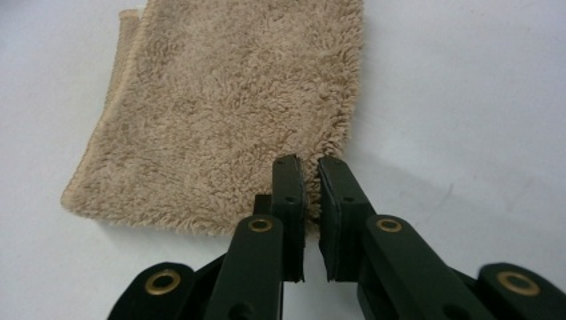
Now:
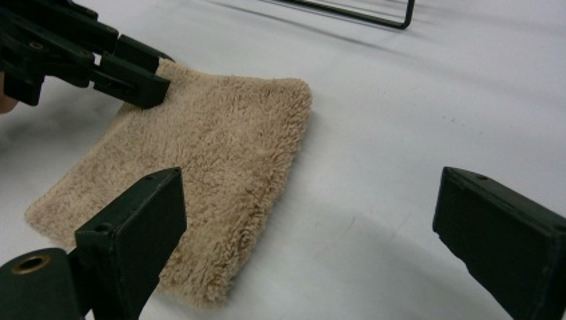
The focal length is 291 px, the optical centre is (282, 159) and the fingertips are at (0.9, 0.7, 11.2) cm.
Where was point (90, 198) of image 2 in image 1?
[136, 163]
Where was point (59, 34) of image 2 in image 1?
out of view
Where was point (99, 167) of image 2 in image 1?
[129, 127]
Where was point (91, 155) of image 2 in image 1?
[111, 116]
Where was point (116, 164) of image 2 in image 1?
[149, 120]
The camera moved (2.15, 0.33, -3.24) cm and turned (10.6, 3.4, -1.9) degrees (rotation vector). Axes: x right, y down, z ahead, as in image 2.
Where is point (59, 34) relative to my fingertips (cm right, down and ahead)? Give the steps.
In image 1: out of view, so can't triangulate
Depth ≈ 19.2 cm
Right of the camera ≈ -14.9 cm
Down from the camera ≈ -8.4 cm
Offset = (right, down, depth) − fingertips = (-14.9, -8.4, 19.2) − (0.9, 0.7, 11.2) = (-15.8, -9.1, 8.0) cm
Is that point where the fingertips would close? no
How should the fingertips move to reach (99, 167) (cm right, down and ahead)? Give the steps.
In image 1: (129, 127)
Lens distortion: small
Without the rotation = (129, 127) rotated by (-10.6, -3.4, 1.9) degrees = (107, 175)
Shift in x = 107 − 99 = 8 px, too small to triangulate
Depth ≈ 17.0 cm
Right of the camera = (x − centre x) × depth ÷ focal length = (99 − 282) × 17.0 ÷ 291 = -10.7 cm
Down from the camera = (y − centre y) × depth ÷ focal length = (167 − 159) × 17.0 ÷ 291 = 0.5 cm
Offset = (right, down, depth) − fingertips = (-10.7, 0.5, 17.0) − (0.9, 0.7, 11.2) = (-11.6, -0.2, 5.8) cm
Is that point where the fingertips would close? no
